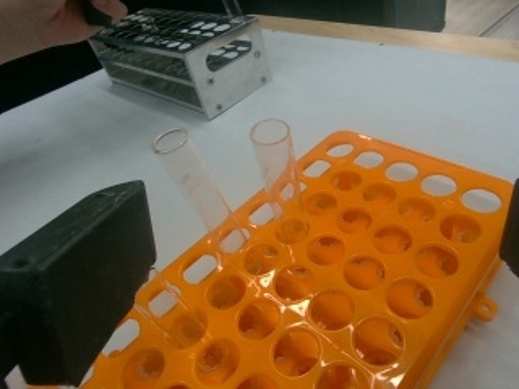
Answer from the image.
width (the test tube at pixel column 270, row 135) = 0.5 inches
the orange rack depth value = 5.9 inches
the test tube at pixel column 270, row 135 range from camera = 5.3 inches
